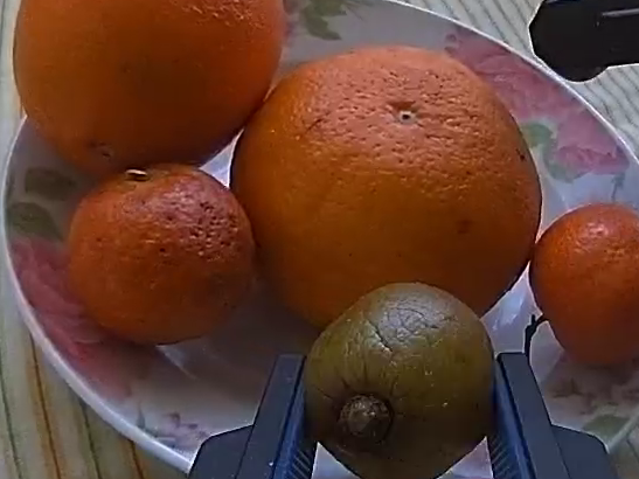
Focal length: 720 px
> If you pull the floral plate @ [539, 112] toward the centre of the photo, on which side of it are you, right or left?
left
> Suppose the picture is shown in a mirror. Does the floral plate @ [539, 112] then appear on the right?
no
